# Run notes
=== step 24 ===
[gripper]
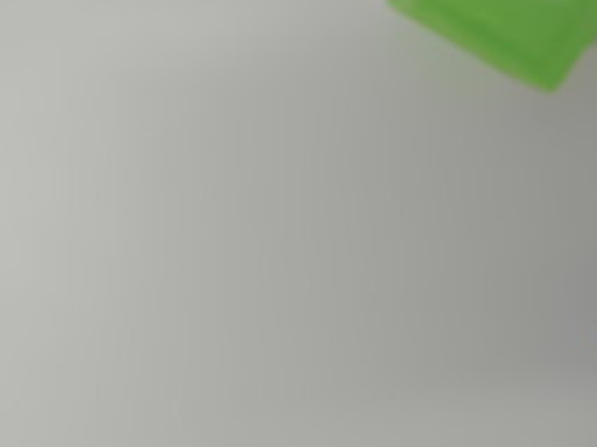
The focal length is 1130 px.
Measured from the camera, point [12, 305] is 41.4 centimeters away.
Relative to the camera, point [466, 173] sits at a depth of 40.8 centimeters.
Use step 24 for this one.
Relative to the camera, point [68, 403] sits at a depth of 42.2 centimeters.
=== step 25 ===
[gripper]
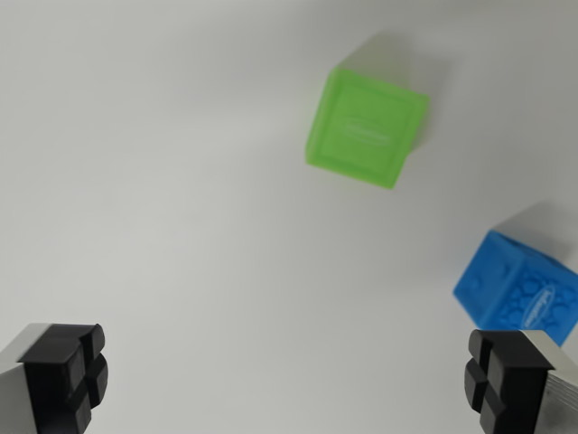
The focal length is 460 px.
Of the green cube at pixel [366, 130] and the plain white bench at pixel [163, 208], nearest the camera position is the green cube.
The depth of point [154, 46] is 29.6 centimeters.
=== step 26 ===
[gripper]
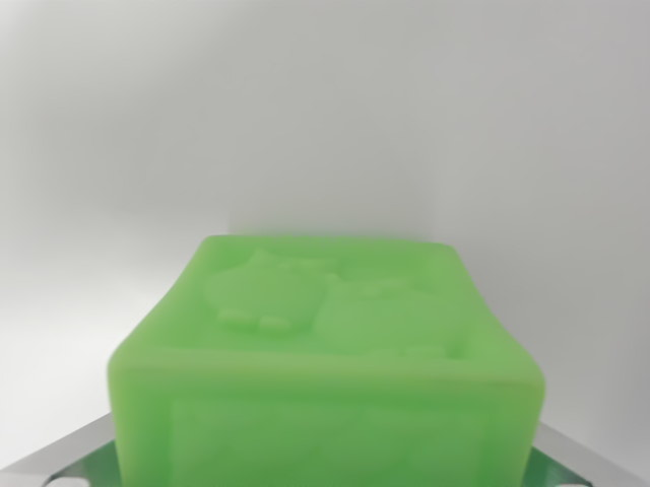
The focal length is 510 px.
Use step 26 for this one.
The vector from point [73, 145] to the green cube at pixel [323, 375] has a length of 8.2 centimeters.
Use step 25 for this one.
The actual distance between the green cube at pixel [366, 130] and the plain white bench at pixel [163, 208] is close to 15.5 centimeters.
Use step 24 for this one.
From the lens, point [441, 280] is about 41.6 centimeters away.
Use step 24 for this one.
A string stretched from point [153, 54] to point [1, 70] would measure 5.4 centimeters.
